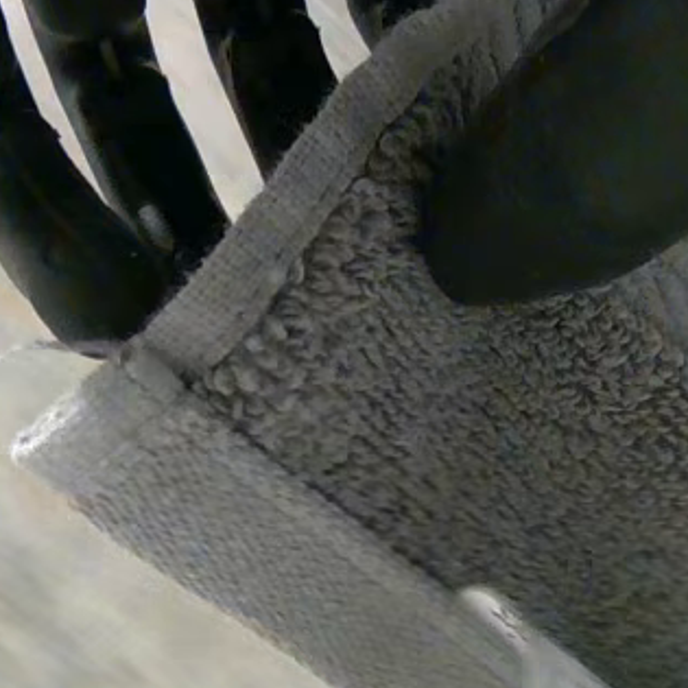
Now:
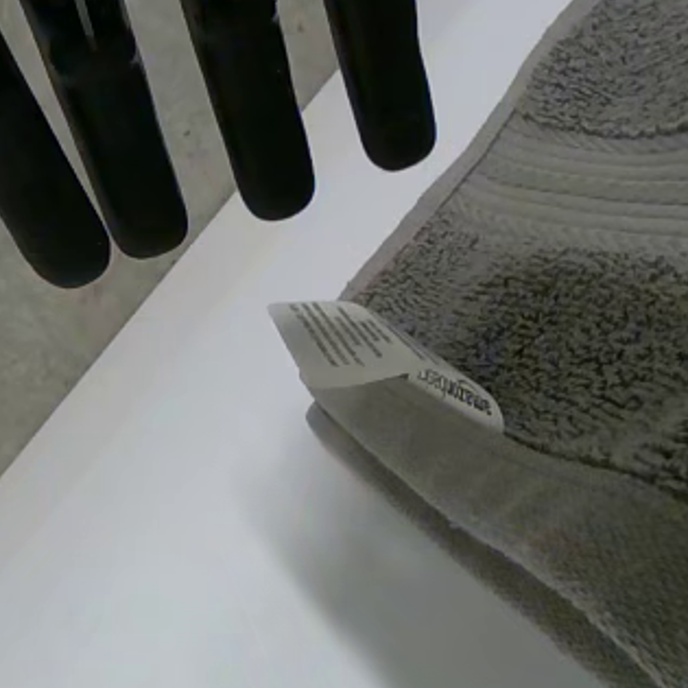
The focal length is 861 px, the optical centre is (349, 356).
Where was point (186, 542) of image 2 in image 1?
out of view
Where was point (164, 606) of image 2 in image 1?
out of view
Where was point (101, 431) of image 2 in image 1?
out of view
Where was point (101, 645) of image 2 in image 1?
out of view
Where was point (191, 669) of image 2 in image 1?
out of view
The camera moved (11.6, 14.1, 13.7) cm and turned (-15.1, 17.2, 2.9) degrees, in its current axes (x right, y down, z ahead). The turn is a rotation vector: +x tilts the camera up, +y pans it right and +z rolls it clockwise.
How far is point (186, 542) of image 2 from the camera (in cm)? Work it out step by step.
Same point in image 1: out of view, so can't triangulate
Depth by eye: about 30.0 cm
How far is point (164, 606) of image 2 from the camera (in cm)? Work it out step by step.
Same point in image 1: out of view, so can't triangulate
Depth by eye: about 28.1 cm
